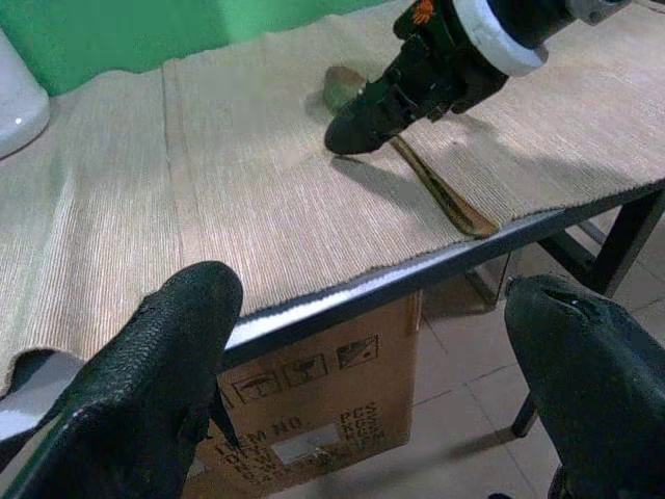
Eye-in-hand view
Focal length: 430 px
Operator: In this image, is the surface at (351, 85) over 10 centimeters away from the camera?
Robot: yes
Operator: What is the true 3D distance from the spoon at (443, 191) to the surface at (423, 40)? Report lengths in centimeters.
Robot: roughly 8.3 centimeters
Operator: Does the camera see the surface at (289, 101) from a shorter distance than the surface at (441, 387)?
Robot: yes
Operator: If you measured straight from the surface at (94, 247) to the surface at (351, 85) with a ruler, what would you get? Report lengths in centimeters.
Robot: roughly 19.3 centimeters
Operator: Could you estimate how far the spoon at (443, 191) is from the camera? Report lengths in centimeters.
Robot: roughly 24.4 centimeters
Operator: Depth reading at the surface at (396, 177)? Report lengths in centimeters.
Robot: roughly 25.6 centimeters
Operator: What's the camera's distance to the surface at (107, 114)? Report lengths in centimeters.
Robot: roughly 35.3 centimeters
